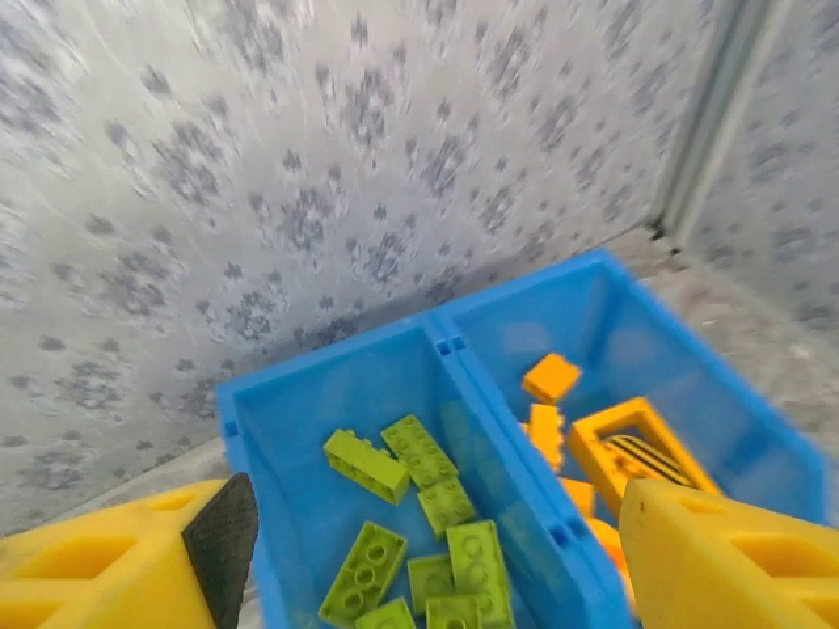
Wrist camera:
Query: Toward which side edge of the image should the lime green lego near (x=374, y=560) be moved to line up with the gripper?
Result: right
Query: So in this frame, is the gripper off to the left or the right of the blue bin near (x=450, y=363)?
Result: left
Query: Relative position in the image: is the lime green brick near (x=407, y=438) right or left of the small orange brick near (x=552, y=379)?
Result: left
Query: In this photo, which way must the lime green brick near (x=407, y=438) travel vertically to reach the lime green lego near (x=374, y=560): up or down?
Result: down
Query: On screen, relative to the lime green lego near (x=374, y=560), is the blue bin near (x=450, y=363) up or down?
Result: up
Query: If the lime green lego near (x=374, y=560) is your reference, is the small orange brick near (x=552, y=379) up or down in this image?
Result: up
